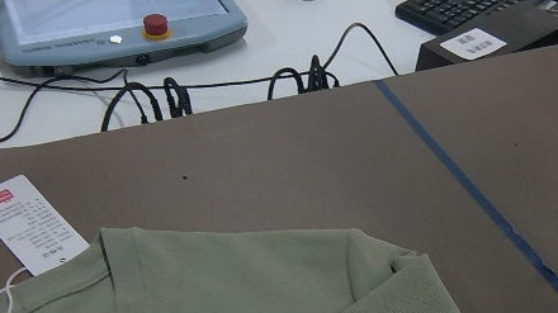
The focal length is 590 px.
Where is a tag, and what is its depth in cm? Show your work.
Pixel: (28, 224)
Edge pixels: (4, 244), (49, 204)
Size in pixels = √((49 - 4)² + (244 - 204)²) = 60 px
Actual size ≈ 4.2 cm
Distance = focal length · actual size / size in pixels = 590 · 4.2 / 60 = 41.3 cm
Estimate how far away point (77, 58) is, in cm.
68.9
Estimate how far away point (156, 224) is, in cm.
42.4
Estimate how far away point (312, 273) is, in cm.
41.0
